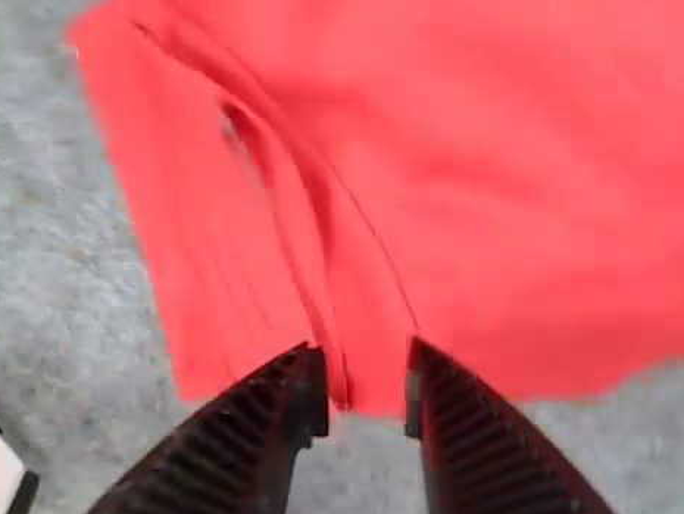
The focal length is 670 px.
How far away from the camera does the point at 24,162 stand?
0.187 meters

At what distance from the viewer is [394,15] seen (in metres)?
0.168

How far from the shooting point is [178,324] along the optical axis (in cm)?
20.3

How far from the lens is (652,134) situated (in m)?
0.184

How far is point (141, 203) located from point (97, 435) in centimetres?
8.4

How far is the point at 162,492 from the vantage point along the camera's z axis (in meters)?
0.092

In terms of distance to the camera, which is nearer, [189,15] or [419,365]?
[419,365]

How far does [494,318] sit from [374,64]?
83 mm

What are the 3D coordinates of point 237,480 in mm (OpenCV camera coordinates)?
(-15, 32, 96)

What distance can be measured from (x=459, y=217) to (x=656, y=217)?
0.190ft

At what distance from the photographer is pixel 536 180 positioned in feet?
0.608

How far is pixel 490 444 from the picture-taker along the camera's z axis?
10.0 centimetres

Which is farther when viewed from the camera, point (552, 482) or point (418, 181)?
point (418, 181)

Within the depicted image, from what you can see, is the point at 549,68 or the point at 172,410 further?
the point at 172,410

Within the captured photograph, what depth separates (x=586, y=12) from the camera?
0.170 m

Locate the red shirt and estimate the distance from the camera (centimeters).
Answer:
(500,121), 17.9 centimeters

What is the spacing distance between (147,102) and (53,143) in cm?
3.0

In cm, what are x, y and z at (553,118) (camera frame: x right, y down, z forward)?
(5.8, -3.8, 18.0)
